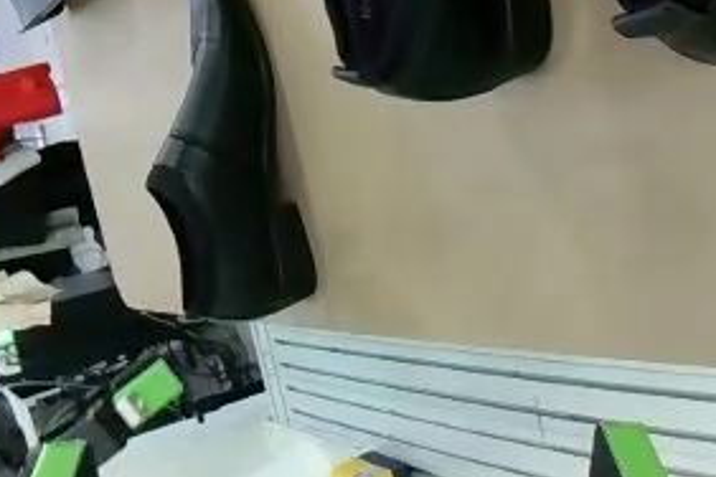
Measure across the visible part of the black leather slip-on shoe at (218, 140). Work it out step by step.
Physical span ≈ 8.5 cm
Endpoints: (161, 153), (275, 128)
Span in the image = √((275 - 161)² + (153 - 128)²) = 117 px
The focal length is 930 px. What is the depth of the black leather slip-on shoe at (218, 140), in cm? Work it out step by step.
Distance = focal length · physical span / span in the image = 930 · 8.5 / 117 = 67.6 cm
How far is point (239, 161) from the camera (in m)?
0.657
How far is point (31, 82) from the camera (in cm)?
215.0
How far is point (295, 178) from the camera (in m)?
0.682
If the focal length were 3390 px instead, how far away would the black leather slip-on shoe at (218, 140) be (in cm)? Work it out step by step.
Distance = focal length · physical span / span in the image = 3390 · 8.5 / 117 = 246.3 cm
